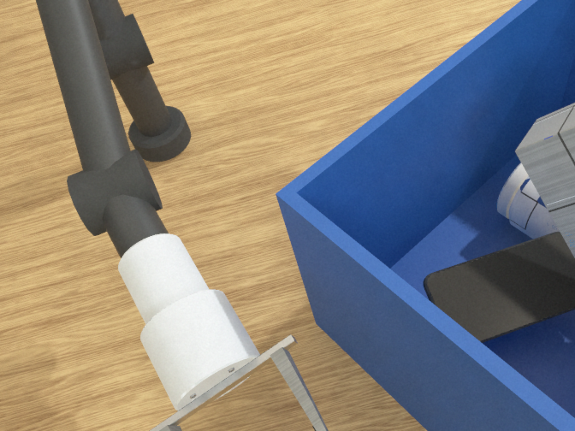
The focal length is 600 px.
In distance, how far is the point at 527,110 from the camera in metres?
0.643

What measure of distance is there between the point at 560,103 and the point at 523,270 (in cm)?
26.2

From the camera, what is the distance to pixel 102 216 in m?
0.518

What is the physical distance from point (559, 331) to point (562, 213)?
0.527ft

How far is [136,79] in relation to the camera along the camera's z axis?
70.3cm

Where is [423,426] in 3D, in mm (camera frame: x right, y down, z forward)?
(123, 190, 536)

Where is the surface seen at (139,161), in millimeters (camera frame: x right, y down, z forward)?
(-131, -48, 531)

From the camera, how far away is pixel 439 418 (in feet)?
1.576

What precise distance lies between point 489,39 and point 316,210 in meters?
0.221

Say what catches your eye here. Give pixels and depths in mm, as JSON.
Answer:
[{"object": "phone", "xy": [511, 287], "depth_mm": 533}]

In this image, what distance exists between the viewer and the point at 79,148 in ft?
1.739

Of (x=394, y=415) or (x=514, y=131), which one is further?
(x=514, y=131)

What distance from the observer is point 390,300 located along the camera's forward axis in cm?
39.3

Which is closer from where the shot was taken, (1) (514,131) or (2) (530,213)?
(2) (530,213)

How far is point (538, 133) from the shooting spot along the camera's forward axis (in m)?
0.460

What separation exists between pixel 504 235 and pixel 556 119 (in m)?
0.195

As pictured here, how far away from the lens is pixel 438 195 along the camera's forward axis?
613 mm
